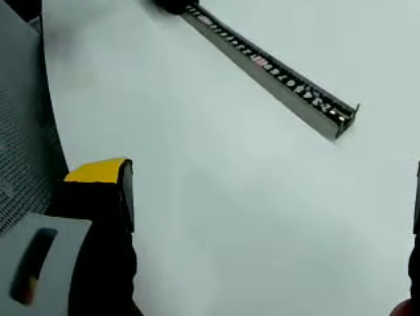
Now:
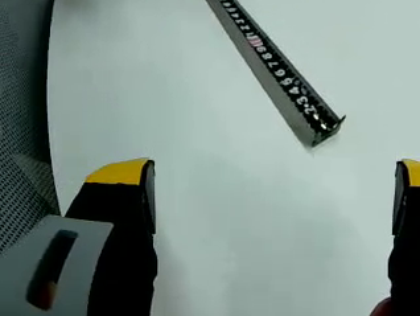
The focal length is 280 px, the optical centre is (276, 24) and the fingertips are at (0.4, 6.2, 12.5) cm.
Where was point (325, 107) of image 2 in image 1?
[339, 103]
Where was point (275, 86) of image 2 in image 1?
[289, 95]
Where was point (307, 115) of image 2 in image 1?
[325, 113]
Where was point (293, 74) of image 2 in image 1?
[303, 82]
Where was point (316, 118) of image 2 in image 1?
[334, 113]
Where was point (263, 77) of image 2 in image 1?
[275, 90]
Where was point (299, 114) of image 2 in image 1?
[318, 113]
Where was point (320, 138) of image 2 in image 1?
[342, 129]
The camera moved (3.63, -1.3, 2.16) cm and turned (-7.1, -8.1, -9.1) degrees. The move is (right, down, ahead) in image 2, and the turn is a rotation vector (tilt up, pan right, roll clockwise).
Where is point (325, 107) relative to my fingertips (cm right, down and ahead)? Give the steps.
Same point in image 1: (339, 103)
Lens distortion: small
Corrected for the turn = (339, 103) rotated by (7.1, 8.1, 9.1) degrees = (369, 81)
Disparity in x = 369 − 325 = 44 px
Pixels from centre = 369 − 276 = 93 px
Depth = (focal length × move right − pixels from centre × move ahead) / disparity = (280 × 3.63 − 93 × 2.16) / 44 = (1016.4 − 200.88) / 44 = 815.52 / 44 = 18.5 cm
Right of the camera ≈ 3.4 cm
Down from the camera ≈ 5.7 cm
Offset = (right, down, depth) − fingertips = (3.4, 5.7, 18.5) − (0.4, 6.2, 12.5) = (3.0, -0.5, 6.0) cm
Would closing now pinch that exact spot? no
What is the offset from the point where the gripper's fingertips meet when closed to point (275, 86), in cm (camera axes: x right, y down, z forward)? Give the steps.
Same point in image 1: (289, 95)
Lens distortion: small
Corrected for the turn = (289, 95) rotated by (7.1, 8.1, 9.1) degrees = (320, 64)
Disparity in x = 320 − 275 = 45 px
Pixels from centre = 320 − 276 = 44 px
Depth = (focal length × move right − pixels from centre × move ahead) / disparity = (280 × 3.63 − 44 × 2.16) / 45 = (1016.4 − 95.04) / 45 = 921.36 / 45 = 20.5 cm
Right of the camera = (x − centre x) × depth / focal length = (275 − 276) × 20.5 / 280 = -0.1 cm
Down from the camera = (y − centre y) × depth / focal length = (86 − 24) × 20.5 / 280 = 4.5 cm
Offset = (right, down, depth) − fingertips = (-0.1, 4.5, 20.5) − (0.4, 6.2, 12.5) = (-0.5, -1.7, 8.0) cm
Would closing now pinch that exact spot? no
